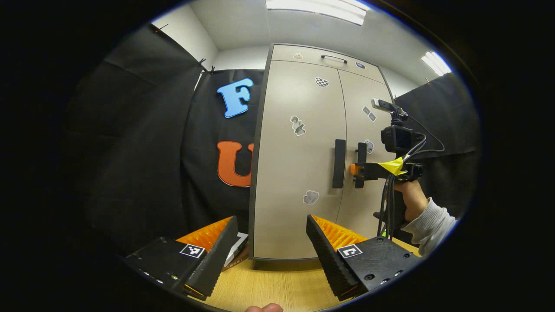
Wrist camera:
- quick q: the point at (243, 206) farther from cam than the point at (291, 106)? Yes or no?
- yes
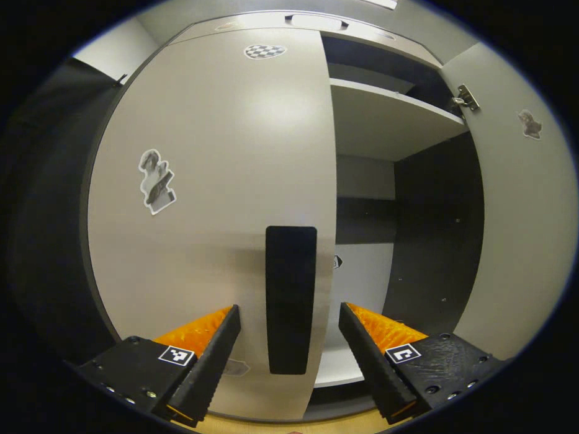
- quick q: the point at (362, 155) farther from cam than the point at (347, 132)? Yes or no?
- yes
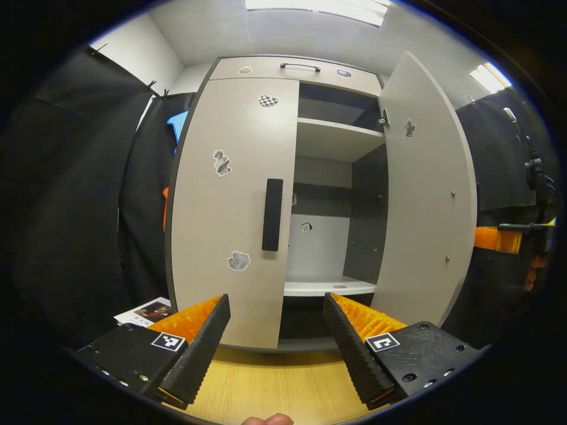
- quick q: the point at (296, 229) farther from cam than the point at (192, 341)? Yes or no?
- yes
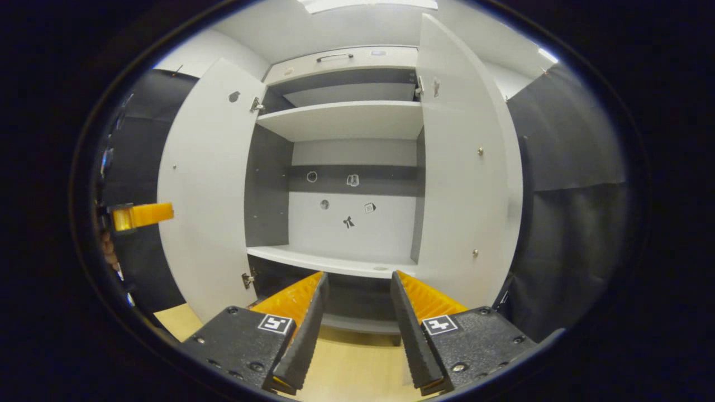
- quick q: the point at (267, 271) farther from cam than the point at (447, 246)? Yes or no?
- yes
